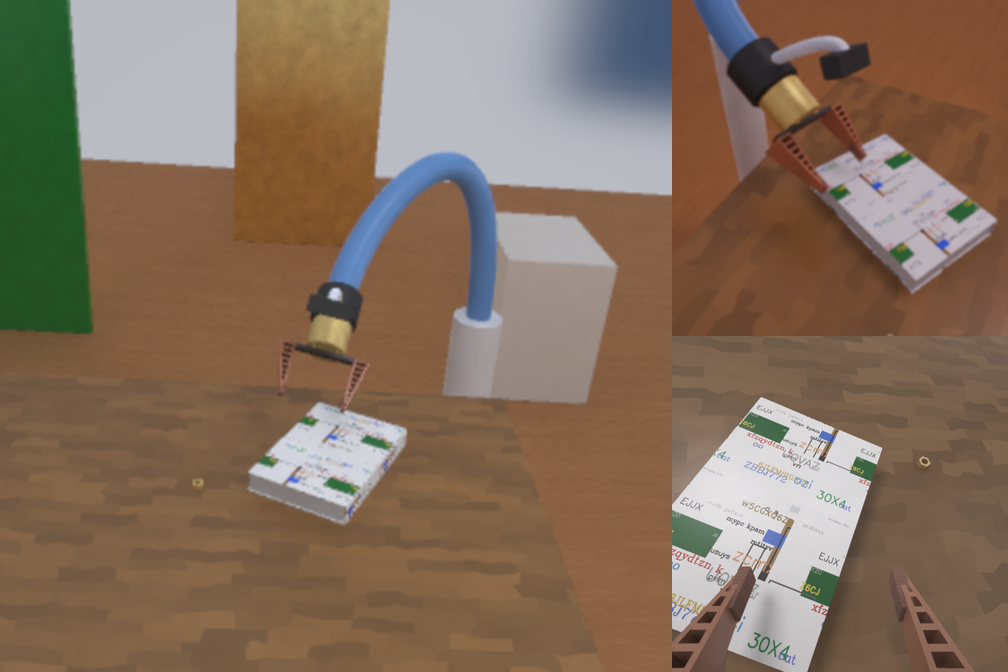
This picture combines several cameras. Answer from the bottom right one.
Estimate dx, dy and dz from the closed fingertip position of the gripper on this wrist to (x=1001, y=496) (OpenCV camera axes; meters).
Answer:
(0.211, -0.050, 0.132)

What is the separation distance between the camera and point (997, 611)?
0.19 metres

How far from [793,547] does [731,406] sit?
184 mm

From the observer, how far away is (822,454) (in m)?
0.19

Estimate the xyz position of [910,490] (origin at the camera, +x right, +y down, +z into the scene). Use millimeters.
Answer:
(80, -15, 228)

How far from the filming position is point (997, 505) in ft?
0.80

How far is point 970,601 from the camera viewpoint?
190 mm

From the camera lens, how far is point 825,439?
0.655 feet

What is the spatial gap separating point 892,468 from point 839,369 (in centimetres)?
17.1

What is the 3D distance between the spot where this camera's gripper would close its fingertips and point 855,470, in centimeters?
10.7

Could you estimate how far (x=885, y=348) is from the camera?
331mm

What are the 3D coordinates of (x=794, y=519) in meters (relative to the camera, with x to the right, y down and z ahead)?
(-0.037, 0.012, 0.162)

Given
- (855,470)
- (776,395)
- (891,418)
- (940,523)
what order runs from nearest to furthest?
(855,470) < (940,523) < (776,395) < (891,418)

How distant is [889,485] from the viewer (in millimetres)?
226

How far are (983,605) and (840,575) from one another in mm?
141

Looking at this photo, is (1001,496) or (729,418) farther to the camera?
(1001,496)

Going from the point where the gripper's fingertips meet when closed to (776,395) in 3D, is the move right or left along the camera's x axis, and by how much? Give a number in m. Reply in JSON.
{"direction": "left", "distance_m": 0.067}

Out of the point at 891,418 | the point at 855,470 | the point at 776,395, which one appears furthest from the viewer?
the point at 891,418

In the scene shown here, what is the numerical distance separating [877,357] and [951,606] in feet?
1.16

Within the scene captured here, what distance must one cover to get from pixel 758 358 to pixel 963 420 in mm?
300

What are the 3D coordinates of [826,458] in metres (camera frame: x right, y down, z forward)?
(-0.013, -0.043, 0.191)

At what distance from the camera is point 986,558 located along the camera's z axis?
212 millimetres

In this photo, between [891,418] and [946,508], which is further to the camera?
[891,418]

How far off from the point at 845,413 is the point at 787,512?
16.3 centimetres

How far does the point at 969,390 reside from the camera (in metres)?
0.33
